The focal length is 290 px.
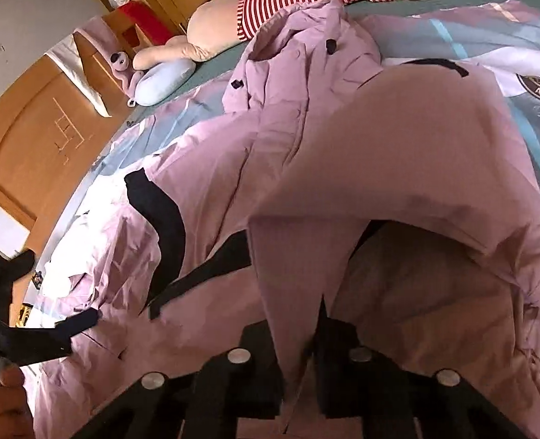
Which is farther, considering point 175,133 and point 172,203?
point 175,133

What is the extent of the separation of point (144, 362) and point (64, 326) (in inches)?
3.33

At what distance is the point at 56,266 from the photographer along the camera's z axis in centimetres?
51.3

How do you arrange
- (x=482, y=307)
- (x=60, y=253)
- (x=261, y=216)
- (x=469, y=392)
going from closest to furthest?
1. (x=469, y=392)
2. (x=261, y=216)
3. (x=482, y=307)
4. (x=60, y=253)

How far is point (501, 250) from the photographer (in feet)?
0.410

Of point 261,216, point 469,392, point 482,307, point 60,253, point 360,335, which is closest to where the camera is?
point 469,392

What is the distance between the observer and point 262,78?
0.381 m

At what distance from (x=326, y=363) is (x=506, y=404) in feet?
0.366

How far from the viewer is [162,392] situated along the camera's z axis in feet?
0.203

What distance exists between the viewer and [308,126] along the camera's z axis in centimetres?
32.5

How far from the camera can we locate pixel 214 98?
23.89 inches

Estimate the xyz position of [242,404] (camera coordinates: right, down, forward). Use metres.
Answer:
(-0.008, 0.048, 0.064)

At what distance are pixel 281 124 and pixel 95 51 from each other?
3.071ft

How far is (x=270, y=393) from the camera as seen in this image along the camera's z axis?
66 mm

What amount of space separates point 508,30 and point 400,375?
0.548m

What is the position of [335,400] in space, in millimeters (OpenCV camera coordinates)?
(16, 46, 61)

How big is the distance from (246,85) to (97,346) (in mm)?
397

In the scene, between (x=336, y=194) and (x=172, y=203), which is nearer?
(x=336, y=194)

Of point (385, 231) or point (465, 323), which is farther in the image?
point (385, 231)

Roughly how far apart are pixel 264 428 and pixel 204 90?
75.0 centimetres

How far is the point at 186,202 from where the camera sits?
364 millimetres

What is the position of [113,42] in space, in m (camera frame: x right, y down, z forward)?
(-0.613, -0.666, 0.818)

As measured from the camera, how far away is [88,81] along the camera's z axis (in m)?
0.786
